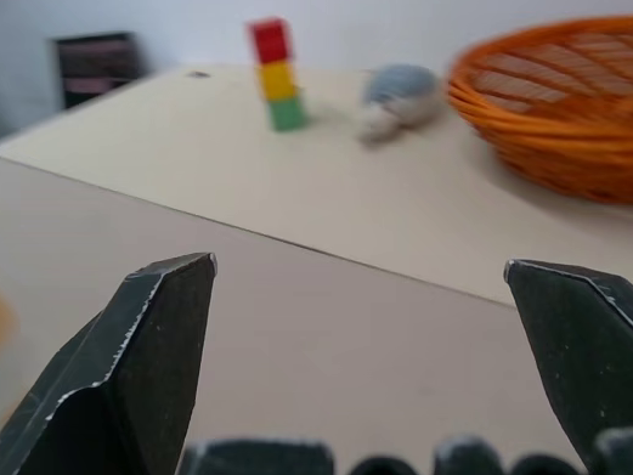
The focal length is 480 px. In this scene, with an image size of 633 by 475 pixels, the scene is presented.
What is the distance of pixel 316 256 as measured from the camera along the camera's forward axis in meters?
0.37

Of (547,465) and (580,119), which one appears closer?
(547,465)

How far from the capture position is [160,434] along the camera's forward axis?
69mm

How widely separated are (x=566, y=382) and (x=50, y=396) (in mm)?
77

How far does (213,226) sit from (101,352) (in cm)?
37.9

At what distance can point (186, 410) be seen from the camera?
0.08 m

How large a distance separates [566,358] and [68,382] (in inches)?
2.95

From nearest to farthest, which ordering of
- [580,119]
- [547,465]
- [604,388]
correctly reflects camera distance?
[547,465]
[604,388]
[580,119]

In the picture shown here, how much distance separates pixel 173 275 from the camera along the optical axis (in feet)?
0.26

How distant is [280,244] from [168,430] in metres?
0.32

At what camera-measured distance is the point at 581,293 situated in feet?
0.25

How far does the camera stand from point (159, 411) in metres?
0.07

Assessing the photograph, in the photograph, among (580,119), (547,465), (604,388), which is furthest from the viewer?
(580,119)

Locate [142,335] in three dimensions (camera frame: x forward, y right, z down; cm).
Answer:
(6.5, -2.3, 1.3)

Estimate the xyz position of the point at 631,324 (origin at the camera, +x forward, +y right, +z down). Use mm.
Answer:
(65, 44, 12)

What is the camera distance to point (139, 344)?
0.06m

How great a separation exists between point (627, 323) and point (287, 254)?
0.32 metres

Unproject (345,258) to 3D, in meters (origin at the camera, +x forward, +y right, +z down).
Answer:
(0.362, 0.022, 0.015)

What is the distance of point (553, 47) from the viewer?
453 mm

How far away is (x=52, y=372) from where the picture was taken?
0.201 ft

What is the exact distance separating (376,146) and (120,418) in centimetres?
47.4

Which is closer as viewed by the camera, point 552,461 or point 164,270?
point 552,461

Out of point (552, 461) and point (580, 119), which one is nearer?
point (552, 461)
